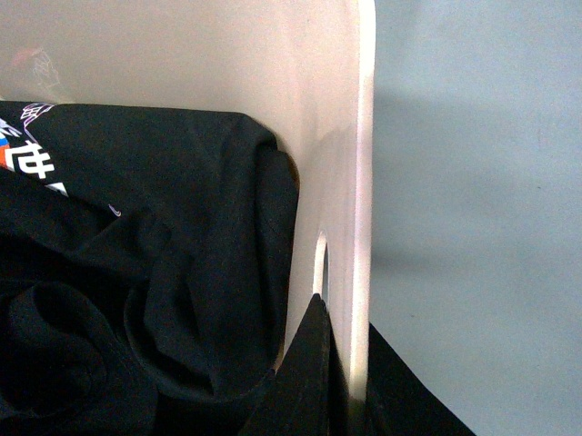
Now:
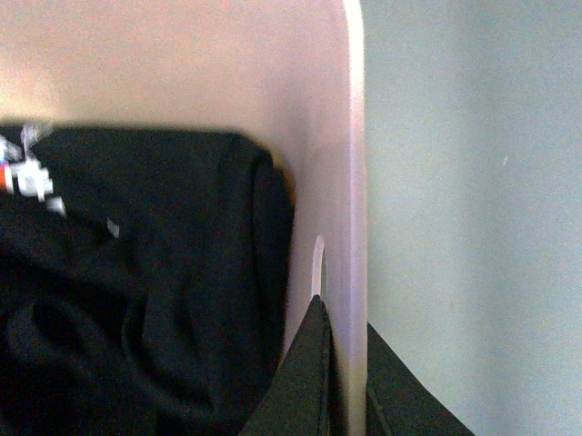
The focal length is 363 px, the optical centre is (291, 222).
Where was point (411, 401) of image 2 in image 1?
on the gripper
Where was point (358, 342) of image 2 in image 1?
on the gripper
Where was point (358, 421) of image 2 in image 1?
on the gripper
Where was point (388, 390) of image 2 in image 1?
on the gripper
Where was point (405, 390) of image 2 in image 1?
on the gripper
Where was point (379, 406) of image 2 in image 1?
on the gripper
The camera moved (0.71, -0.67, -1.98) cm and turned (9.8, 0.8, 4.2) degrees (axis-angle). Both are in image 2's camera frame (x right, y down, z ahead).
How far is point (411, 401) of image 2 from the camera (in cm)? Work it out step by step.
Same point in image 1: it moves with the camera, so can't triangulate
Depth: about 6.4 cm
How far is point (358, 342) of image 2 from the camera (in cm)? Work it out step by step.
Same point in image 1: it moves with the camera, so can't triangulate
Depth: about 7.4 cm
